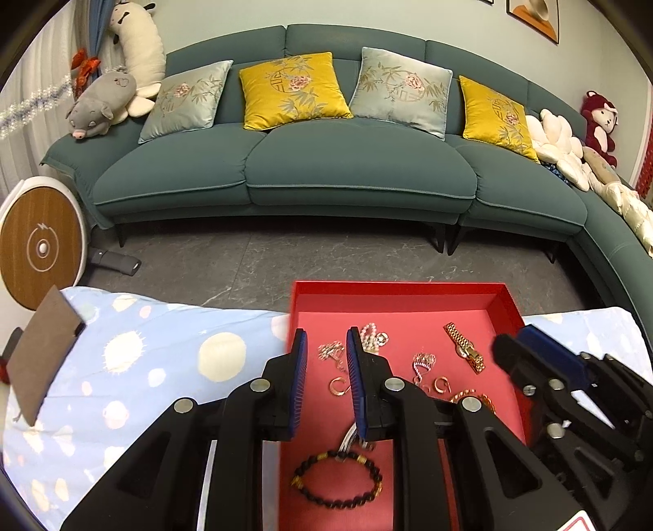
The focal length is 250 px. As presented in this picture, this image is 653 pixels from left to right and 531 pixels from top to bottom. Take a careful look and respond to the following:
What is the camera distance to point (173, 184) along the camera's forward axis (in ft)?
2.105

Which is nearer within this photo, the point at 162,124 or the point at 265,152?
the point at 265,152

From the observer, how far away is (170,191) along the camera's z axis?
2.128 ft

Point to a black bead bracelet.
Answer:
(339, 477)

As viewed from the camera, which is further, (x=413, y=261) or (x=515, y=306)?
(x=413, y=261)

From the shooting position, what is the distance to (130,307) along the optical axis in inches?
10.04

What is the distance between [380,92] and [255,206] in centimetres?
68.6

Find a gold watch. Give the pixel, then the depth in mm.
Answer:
[465,347], 233 mm

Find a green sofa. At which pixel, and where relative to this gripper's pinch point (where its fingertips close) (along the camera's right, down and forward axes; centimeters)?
(326, 171), offset (-0.3, -31.1, 51.3)

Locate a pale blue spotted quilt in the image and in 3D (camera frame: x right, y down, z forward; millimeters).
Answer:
(163, 359), at (-174, 89, 215)

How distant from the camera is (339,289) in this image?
241 mm

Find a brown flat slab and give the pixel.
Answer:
[41, 359]

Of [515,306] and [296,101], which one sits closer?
[515,306]

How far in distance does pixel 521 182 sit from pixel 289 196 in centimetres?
79.5

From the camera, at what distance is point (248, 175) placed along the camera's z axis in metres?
0.654

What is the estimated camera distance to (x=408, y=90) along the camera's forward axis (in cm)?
78.1

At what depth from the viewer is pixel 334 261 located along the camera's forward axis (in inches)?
34.63

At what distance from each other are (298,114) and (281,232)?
0.470 m

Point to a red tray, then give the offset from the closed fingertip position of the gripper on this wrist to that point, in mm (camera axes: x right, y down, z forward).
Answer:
(399, 290), offset (71, -19, 113)

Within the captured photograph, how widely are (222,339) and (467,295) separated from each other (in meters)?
0.268

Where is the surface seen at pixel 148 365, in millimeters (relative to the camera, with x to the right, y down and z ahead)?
(-191, 97, 207)

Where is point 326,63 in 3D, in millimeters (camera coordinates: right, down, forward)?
(-5, -913, 814)

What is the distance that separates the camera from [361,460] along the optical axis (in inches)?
6.11
